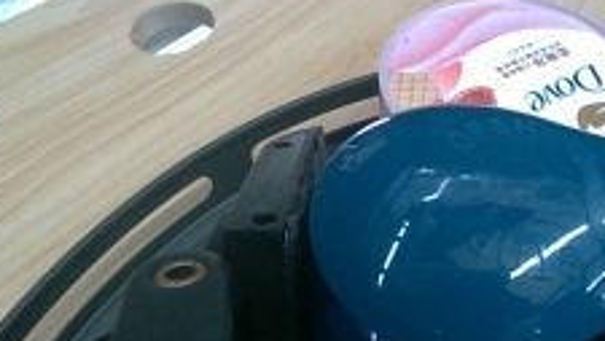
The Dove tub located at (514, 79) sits 202 mm from the camera.
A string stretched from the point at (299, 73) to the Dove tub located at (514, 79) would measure 145 mm.
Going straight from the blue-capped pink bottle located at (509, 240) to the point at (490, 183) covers 7 mm.
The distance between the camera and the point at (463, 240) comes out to 66 mm.
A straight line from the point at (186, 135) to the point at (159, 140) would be 13 mm long.
